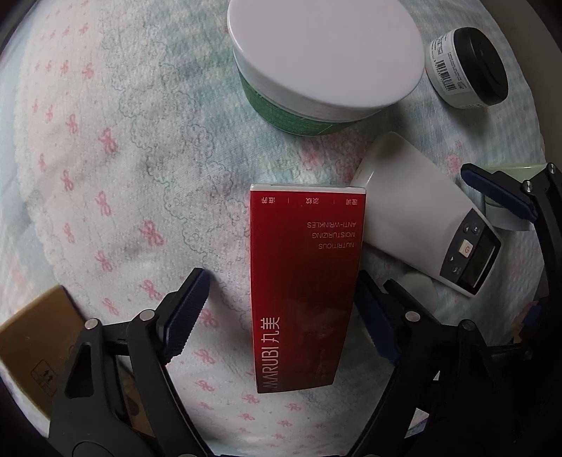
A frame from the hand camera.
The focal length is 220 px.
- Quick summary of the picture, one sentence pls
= Black gripper fingers sit on either side of a red MARUBI box, with a white-lidded tub, a small black-capped bottle and other items around it on a patterned cloth.
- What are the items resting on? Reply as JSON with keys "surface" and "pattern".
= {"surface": "light-coloured fabric", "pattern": "small pink motifs"}
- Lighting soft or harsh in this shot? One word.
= Soft
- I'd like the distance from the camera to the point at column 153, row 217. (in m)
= 0.130
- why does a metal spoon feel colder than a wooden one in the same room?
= Metal conducts heat away from your hand faster than wood does.
